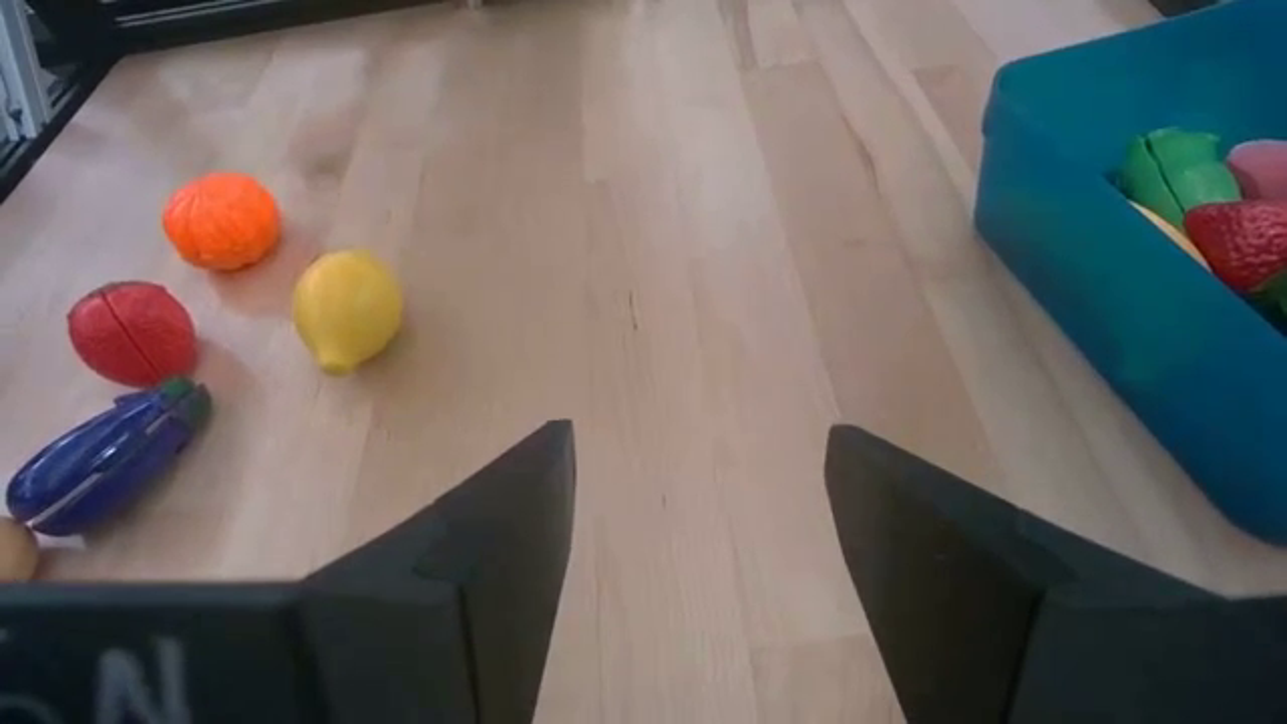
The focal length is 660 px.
Operator: Which half, bottom or top, does the strawberry @ x=1235, y=230 occupy after the frame is given a three-quarter turn anticlockwise? Return JSON.
Robot: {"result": "bottom"}
Operator: If an outpainting tool extended the scene outward past the green pepper @ x=1173, y=173, away from the yellow lemon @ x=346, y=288, which border would grow, left or right? Return JSON.
Robot: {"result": "right"}
Operator: Viewed upside down, would the blue tupperware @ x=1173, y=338 look higher in the photo than the green pepper @ x=1173, y=173? Return JSON.
Robot: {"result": "yes"}
Operator: If the yellow lemon were knocked directly away from the strawberry @ x=1235, y=230, would it slide toward the left or right edge of the picture? Return JSON.
Robot: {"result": "left"}
